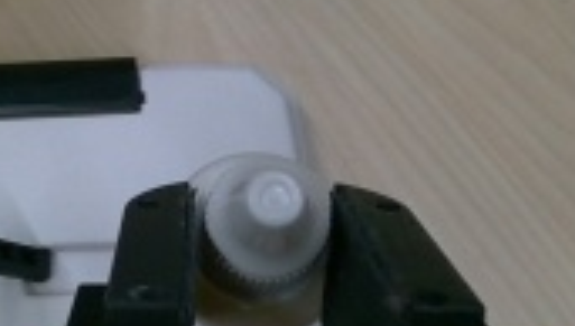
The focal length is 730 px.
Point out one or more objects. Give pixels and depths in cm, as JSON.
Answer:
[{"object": "small bottle", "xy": [257, 243], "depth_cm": 9.7}]

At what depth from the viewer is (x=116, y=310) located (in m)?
0.074

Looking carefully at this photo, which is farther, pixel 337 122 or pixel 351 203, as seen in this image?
pixel 337 122

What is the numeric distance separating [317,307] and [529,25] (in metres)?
0.235

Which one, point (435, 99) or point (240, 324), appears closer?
point (240, 324)

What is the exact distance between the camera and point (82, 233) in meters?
0.230

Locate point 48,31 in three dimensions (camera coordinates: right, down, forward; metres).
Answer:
(-0.093, -0.051, 0.276)

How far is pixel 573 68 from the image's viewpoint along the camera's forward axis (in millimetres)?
310

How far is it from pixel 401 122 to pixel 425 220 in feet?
0.127

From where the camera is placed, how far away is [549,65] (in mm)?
309

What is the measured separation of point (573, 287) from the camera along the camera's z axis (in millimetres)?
284

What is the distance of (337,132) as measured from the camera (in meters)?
0.285

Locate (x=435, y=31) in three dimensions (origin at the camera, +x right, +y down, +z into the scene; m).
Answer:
(0.058, -0.052, 0.305)

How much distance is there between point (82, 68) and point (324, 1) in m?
0.106

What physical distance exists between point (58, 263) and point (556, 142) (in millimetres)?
194

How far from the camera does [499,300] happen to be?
277 mm

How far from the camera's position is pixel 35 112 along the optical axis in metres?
0.237

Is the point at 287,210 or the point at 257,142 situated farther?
the point at 257,142
